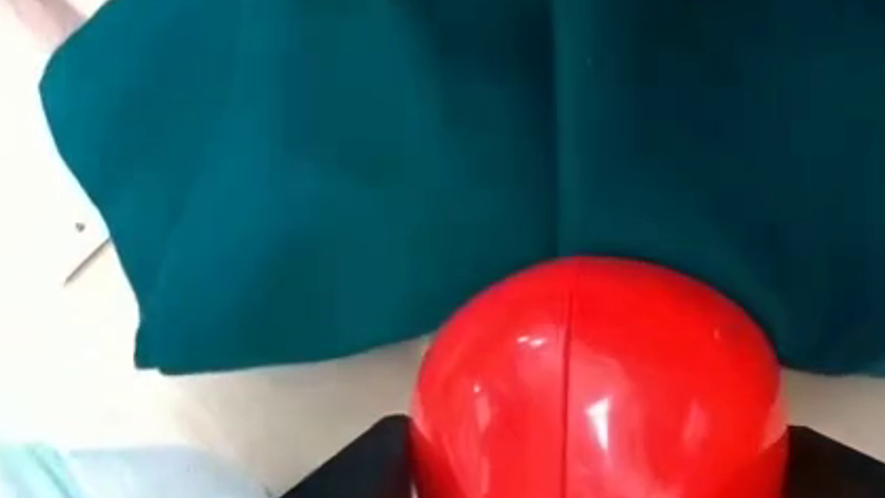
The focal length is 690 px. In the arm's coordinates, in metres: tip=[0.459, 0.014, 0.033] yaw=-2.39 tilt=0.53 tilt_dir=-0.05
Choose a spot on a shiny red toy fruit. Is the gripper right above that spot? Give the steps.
Shiny red toy fruit: at (591, 450)
Where the gripper would land: (603, 453)
Error right in the image: about 0.006 m
Error up in the image: about 0.004 m
Image right, in the arm's axes = (cos(yaw), sin(yaw)) = (cos(-2.39), sin(-2.39)) = (-0.731, -0.683)
Image up, in the arm's axes = (-sin(yaw), cos(yaw)) = (0.683, -0.731)
Move = error right * image right + error up * image up = 0.006 * (-0.731, -0.683) + 0.004 * (0.683, -0.731) = (-0.002, -0.007) m
Target = tip + move = (0.459, 0.014) + (-0.002, -0.007) = (0.457, 0.007) m
Length of the move = sqrt((-0.002)^2 + (-0.007)^2) = 0.007 m
Lined up (within 0.02 m)? 0.007 < 0.02, so yes
